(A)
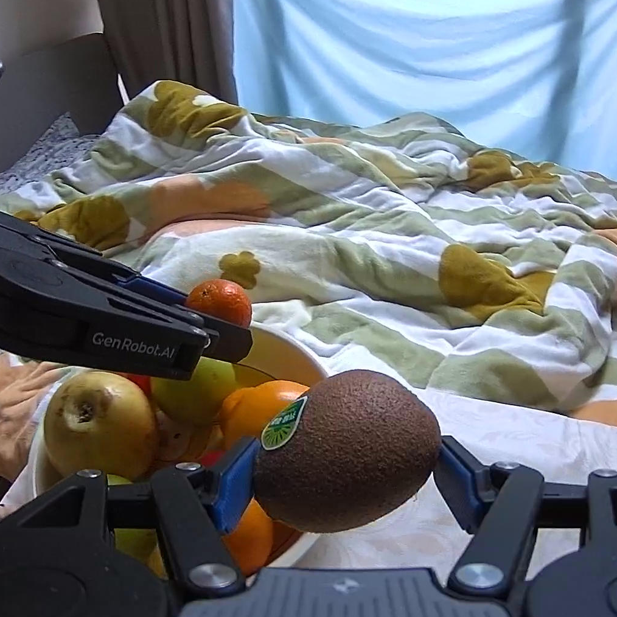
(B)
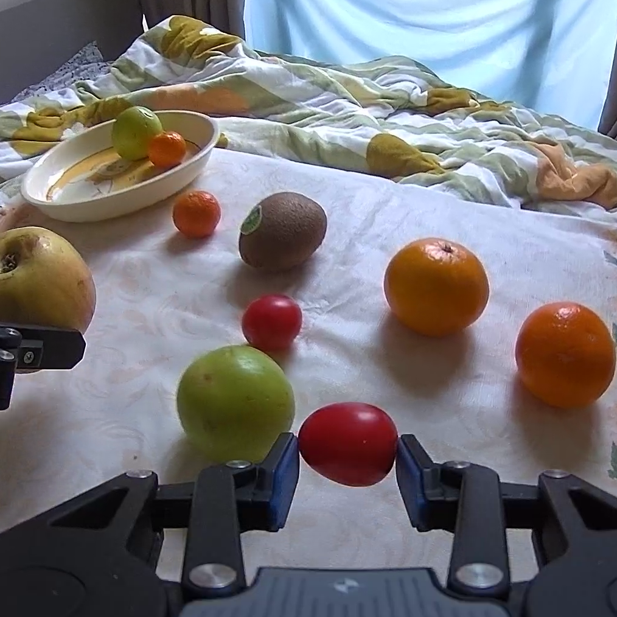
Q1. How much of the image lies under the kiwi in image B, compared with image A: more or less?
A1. More.

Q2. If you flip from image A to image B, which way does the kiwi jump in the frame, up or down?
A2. Up.

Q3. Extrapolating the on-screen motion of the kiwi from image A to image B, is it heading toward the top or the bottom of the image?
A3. The top.

